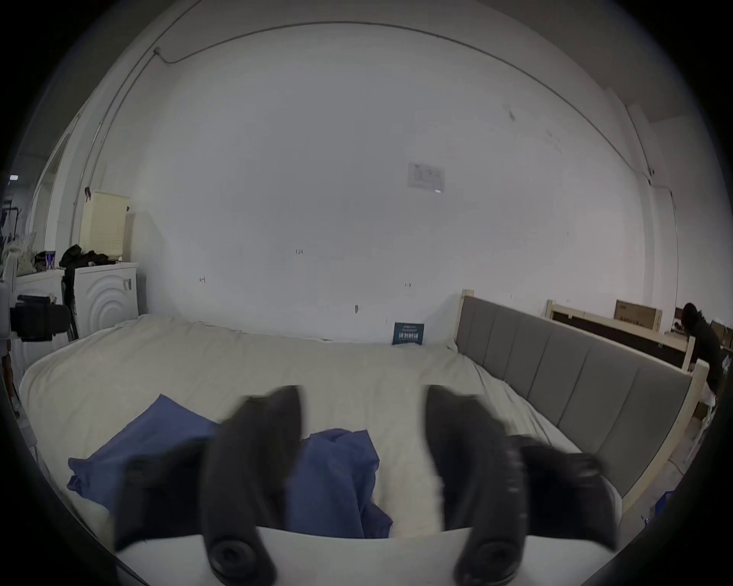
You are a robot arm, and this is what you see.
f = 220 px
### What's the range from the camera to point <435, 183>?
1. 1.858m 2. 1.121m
2

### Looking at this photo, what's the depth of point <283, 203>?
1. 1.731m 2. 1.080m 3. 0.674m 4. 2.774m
2

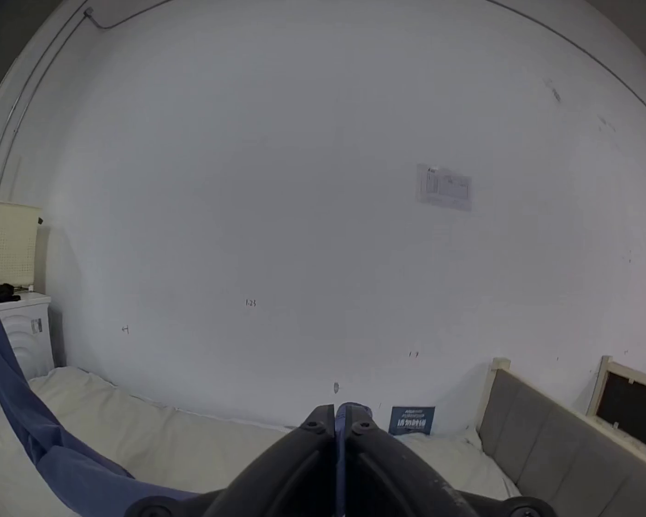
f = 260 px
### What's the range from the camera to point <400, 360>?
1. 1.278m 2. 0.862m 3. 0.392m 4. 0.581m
2

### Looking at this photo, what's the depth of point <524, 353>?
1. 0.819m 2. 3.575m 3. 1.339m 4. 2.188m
1

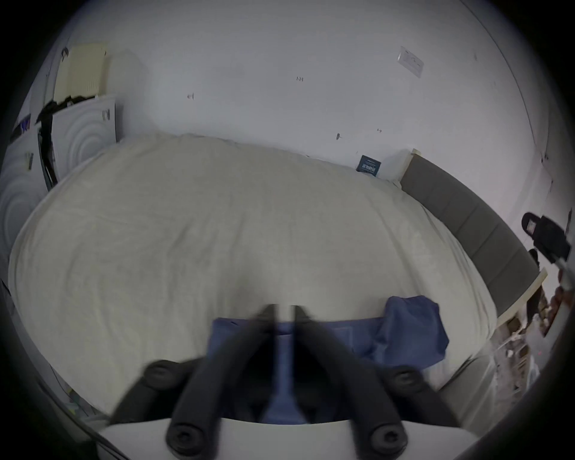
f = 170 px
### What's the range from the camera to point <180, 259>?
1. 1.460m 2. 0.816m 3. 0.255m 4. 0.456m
3

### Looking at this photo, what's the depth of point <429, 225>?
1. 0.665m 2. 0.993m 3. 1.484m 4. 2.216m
1

